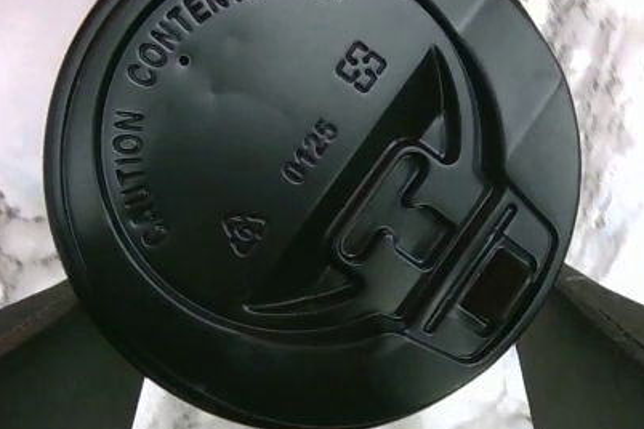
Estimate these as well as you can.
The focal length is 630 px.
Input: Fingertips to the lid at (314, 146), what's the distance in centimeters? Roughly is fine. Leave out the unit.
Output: 6
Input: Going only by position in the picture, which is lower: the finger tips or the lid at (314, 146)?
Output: the finger tips
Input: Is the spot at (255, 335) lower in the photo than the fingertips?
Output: yes
